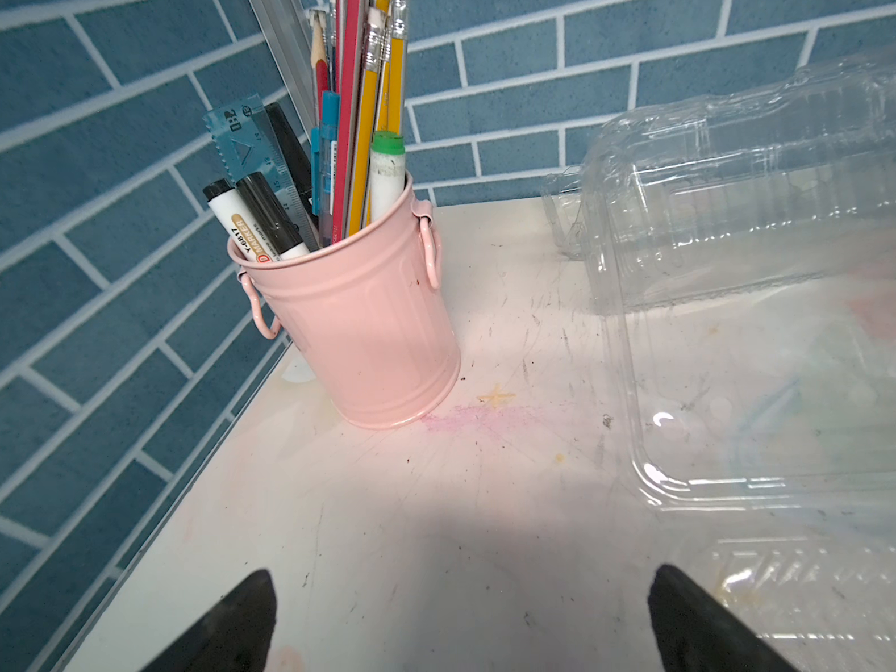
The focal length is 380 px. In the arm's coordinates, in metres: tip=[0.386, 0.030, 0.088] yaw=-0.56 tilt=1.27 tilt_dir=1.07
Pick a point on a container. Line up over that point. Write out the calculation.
Container: pixel (355, 301)
Where the gripper would land: (501, 643)
Offset right in the image ≈ -0.052 m
Offset up in the image ≈ 0.113 m
Image right, in the arm's axes = (cos(yaw), sin(yaw)) = (cos(-0.56), sin(-0.56)) = (0.847, -0.531)
Image up, in the arm's axes = (-sin(yaw), cos(yaw)) = (0.531, 0.847)
Move = offset right × image right + offset up × image up = -0.052 × (0.847, -0.531) + 0.113 × (0.531, 0.847) = (0.016, 0.123) m
Target = tip + move = (0.386, 0.030) + (0.016, 0.123) = (0.402, 0.153) m
Distance to move = √(0.016² + 0.123²) = 0.124 m
Lined up to begin with (within 0.02 m)? 0.124 ≥ 0.02, so no
